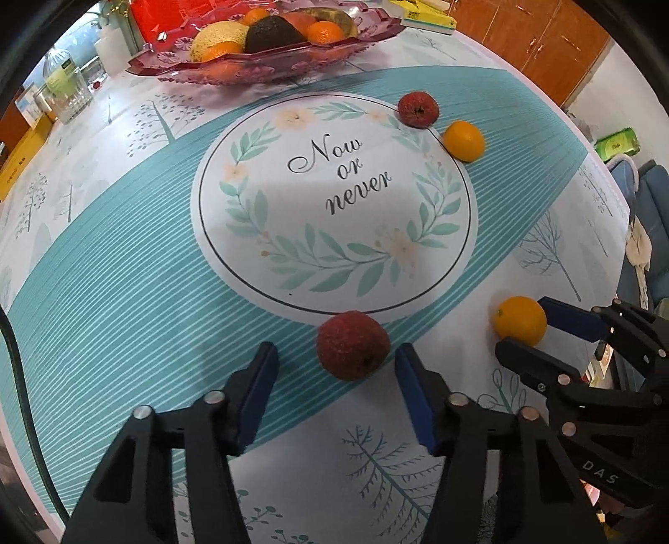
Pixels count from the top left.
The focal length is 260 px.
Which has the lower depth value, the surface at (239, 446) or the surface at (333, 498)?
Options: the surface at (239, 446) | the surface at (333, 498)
the surface at (239, 446)
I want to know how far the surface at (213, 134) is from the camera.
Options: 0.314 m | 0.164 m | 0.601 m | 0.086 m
0.164 m
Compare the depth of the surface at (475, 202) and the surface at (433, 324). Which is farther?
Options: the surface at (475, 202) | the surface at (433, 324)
the surface at (475, 202)
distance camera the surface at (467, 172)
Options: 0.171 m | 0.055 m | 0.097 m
0.171 m
